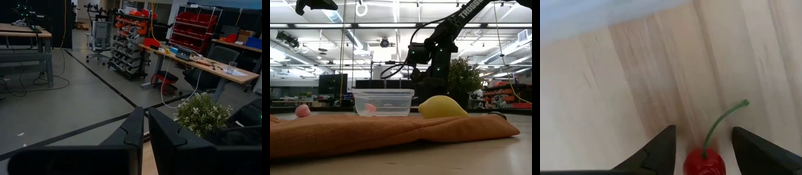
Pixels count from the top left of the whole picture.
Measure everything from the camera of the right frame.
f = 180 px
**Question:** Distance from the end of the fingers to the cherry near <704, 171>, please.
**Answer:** 2.2 cm.

